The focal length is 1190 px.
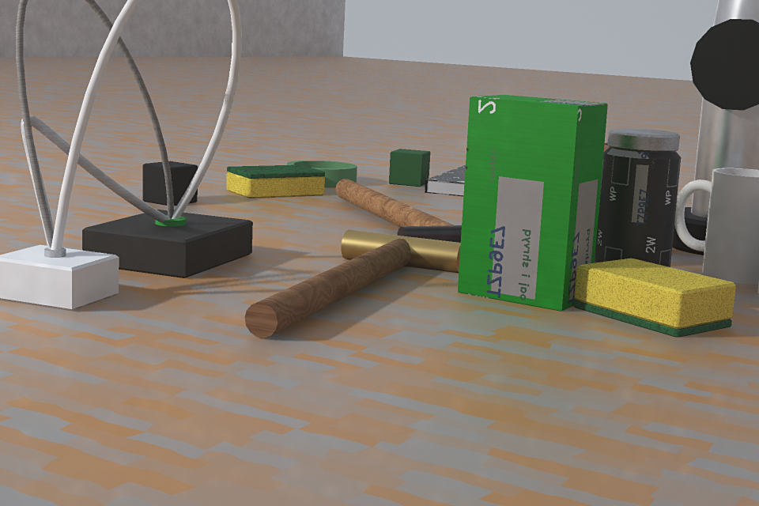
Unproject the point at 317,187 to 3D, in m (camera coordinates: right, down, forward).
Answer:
(-0.076, -0.080, 1.462)

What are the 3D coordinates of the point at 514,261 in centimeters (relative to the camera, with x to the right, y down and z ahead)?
(10.8, 0.7, 94.7)

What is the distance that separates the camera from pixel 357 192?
137.2 cm

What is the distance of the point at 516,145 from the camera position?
3.058ft

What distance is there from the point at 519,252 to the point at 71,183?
0.349m

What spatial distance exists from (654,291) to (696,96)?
3557 millimetres

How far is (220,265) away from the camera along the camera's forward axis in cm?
103.9

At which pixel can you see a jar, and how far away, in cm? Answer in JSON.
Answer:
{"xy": [638, 196], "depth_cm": 99.5}

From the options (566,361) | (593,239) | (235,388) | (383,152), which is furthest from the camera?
(383,152)

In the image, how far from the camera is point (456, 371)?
75.9cm

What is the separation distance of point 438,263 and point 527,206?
0.141 m

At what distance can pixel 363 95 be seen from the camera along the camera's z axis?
3.405 m

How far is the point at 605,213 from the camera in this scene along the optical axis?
3.337ft

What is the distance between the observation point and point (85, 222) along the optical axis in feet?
3.973

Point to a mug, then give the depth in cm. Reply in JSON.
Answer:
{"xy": [726, 224], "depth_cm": 106.8}

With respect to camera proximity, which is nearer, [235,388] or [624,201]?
[235,388]

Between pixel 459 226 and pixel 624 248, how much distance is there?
0.188 meters

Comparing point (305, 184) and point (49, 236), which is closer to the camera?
point (49, 236)

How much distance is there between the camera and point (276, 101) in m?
2.996
